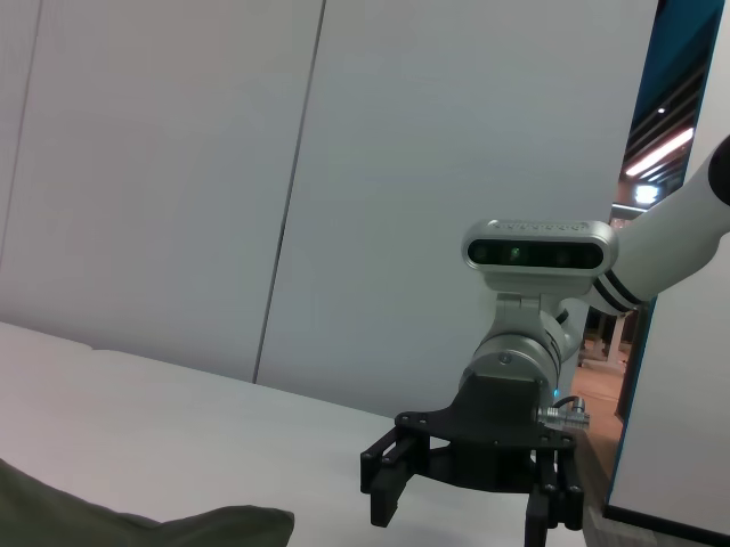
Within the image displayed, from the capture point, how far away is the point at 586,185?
0.76 metres

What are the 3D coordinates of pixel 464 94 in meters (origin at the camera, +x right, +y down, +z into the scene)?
(0.119, -0.204, 0.775)

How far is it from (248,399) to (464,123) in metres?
0.39

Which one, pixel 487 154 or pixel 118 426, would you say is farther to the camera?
pixel 487 154

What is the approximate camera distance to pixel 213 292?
2.808ft

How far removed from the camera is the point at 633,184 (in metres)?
3.46

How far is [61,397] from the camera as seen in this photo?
656mm

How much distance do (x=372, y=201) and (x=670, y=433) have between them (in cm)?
117.6

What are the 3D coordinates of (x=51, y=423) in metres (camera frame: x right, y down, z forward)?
(-0.254, 0.122, 0.584)

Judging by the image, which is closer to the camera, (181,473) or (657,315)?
(181,473)

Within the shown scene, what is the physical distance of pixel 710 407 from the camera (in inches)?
63.12

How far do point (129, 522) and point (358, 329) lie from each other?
1.403 feet

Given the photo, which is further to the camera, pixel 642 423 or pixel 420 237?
pixel 642 423

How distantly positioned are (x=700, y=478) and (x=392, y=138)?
1.28 meters

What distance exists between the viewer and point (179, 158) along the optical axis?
849mm

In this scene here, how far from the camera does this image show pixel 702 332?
1.60 m

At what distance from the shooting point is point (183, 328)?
0.87 meters
